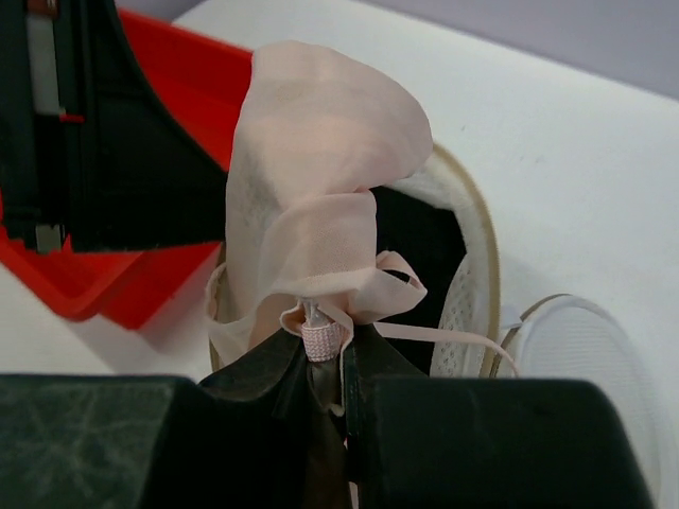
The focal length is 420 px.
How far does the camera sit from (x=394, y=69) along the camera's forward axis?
0.496 meters

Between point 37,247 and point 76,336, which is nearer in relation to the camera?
point 37,247

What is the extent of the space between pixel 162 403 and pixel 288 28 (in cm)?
63.5

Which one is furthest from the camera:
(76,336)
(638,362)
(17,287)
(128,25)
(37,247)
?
(128,25)

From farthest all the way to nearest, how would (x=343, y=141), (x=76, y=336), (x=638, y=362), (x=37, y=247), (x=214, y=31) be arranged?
1. (x=214, y=31)
2. (x=76, y=336)
3. (x=638, y=362)
4. (x=37, y=247)
5. (x=343, y=141)

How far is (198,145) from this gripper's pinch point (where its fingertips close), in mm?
92

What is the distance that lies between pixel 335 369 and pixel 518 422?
0.053 metres

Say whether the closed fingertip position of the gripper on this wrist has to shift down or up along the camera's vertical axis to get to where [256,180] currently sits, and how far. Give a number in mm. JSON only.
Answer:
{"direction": "up", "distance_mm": 38}

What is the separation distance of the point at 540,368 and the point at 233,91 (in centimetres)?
41.4

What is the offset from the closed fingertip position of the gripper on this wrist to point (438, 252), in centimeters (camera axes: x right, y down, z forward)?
(5.7, -1.8, 9.1)

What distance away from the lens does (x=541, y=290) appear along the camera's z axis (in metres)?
0.326

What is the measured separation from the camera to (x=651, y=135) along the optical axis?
0.394m

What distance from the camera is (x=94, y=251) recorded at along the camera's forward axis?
15.8 centimetres

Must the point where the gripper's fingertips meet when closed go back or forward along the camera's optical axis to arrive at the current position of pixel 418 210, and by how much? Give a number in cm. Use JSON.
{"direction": "forward", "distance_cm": 9.4}

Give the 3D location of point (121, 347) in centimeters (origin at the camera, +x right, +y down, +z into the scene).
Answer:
(-19.2, 8.0, 35.0)

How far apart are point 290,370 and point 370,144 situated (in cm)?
6.4

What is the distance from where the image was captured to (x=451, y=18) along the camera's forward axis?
51.5 cm

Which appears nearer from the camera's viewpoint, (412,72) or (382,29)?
(412,72)

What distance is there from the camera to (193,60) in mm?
475

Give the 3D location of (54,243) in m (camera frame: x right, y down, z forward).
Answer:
(-0.098, -0.003, 0.138)

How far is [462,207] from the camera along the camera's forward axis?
0.213 meters

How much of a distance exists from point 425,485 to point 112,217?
0.542ft

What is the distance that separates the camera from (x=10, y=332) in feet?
1.230

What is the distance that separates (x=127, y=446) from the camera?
31 millimetres

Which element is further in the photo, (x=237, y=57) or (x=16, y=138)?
(x=237, y=57)

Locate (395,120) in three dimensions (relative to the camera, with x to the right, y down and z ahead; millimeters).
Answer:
(14, -39, 124)

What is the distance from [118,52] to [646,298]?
0.365 meters
